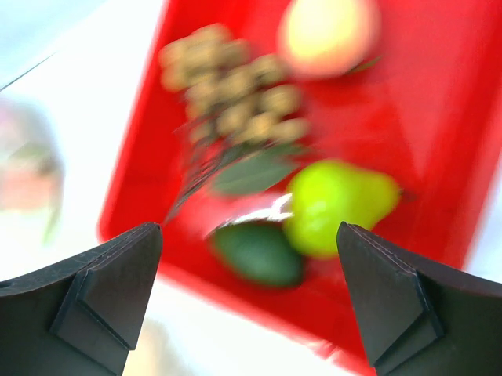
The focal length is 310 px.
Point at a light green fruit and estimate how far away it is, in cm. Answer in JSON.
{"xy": [337, 204], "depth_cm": 22.6}
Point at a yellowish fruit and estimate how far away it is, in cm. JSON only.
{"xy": [325, 35], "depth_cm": 24.2}
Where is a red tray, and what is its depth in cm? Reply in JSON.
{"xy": [439, 117], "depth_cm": 26.6}
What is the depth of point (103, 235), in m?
0.288
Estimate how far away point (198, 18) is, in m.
0.301
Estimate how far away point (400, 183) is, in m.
0.273
